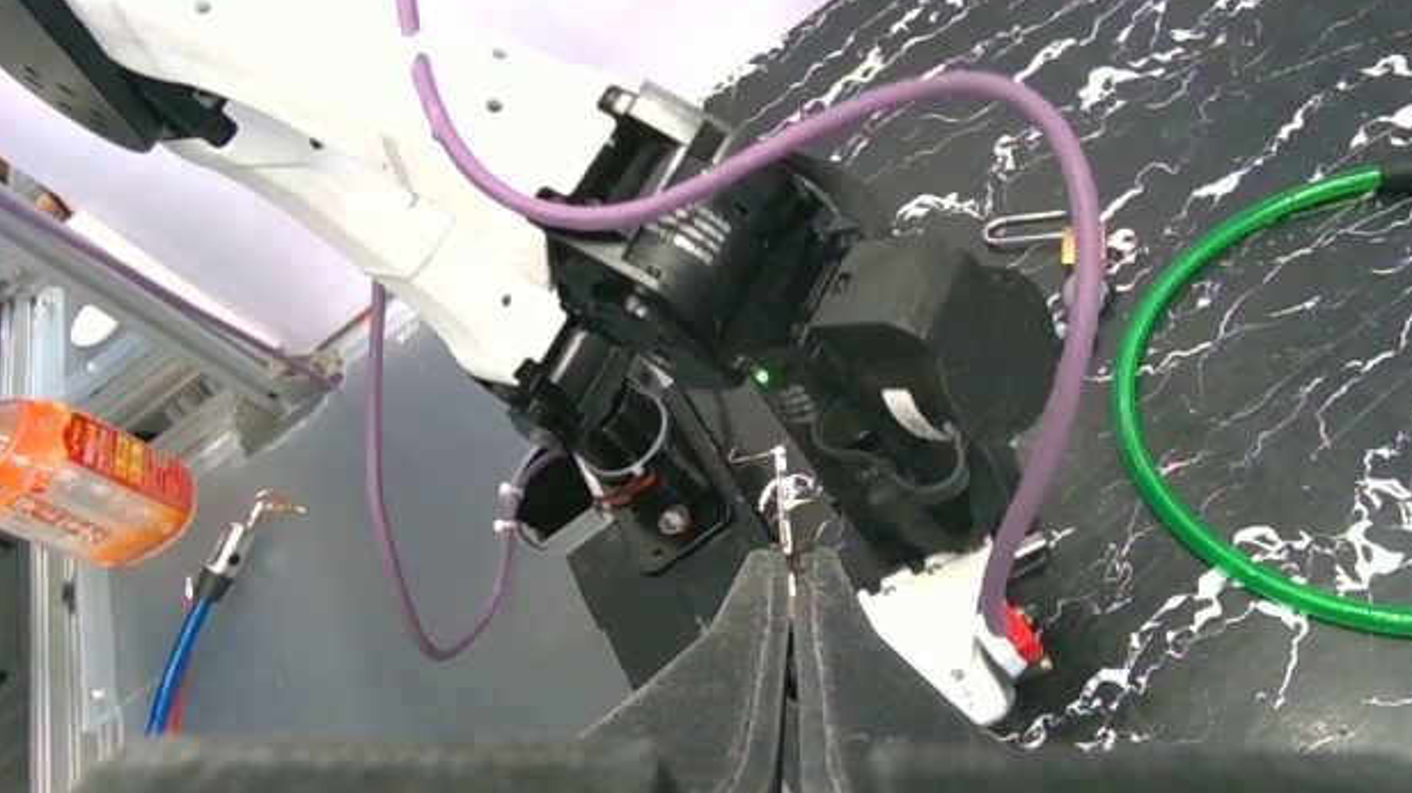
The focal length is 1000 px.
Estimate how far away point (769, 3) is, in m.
0.831
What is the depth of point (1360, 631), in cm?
46.3
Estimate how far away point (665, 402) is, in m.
0.686
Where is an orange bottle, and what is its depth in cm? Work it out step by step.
Pixel: (58, 477)
Edge pixels: (11, 532), (62, 405)
Size in pixels = sqrt((62 - 11)^2 + (532 - 405)^2) = 137 px
Actual size: about 10.2 cm
Distance = focal length * actual size / size in pixels = 1000 * 10.2 / 137 = 74.5 cm
